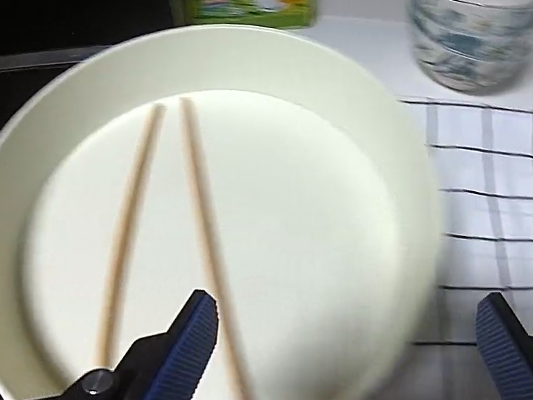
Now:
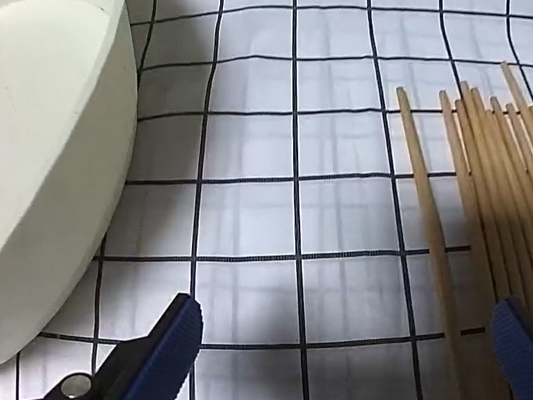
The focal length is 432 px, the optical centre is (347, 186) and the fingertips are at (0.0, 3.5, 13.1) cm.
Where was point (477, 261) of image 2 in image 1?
out of view
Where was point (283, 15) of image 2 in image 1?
[480, 157]
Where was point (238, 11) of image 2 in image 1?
[447, 148]
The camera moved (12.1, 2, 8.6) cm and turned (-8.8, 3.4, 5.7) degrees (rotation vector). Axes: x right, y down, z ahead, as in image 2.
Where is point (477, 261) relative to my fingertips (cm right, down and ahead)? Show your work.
Match in image 1: out of view, so can't triangulate
Estimated depth ≈ 19.1 cm
Right of the camera ≈ 6.0 cm
Down from the camera ≈ 3.5 cm
Offset = (right, down, depth) - fingertips = (6.0, 3.5, 19.1) - (0.0, 3.5, 13.1) = (6.0, 0.0, 6.0) cm
Between the fingers? no
